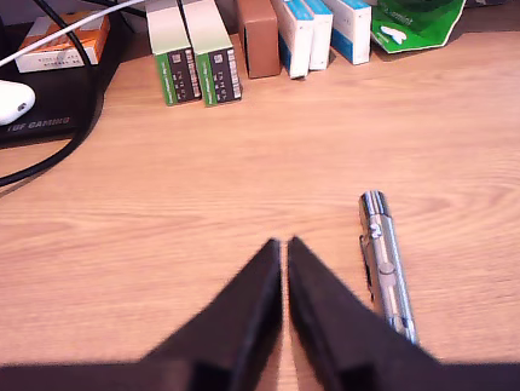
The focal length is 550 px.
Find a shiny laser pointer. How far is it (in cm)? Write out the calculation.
Position in the image: (386, 262)
Endpoints: (366, 272), (402, 265)
Apparent size = √((402 - 366)² + (272 - 265)²) = 37 px
Actual size ≈ 1.9 cm
Distance = focal length · actual size / apparent size = 550 · 1.9 / 37 = 28.2 cm
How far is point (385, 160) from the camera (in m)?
0.376
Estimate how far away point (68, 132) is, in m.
0.440
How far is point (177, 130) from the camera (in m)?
0.440
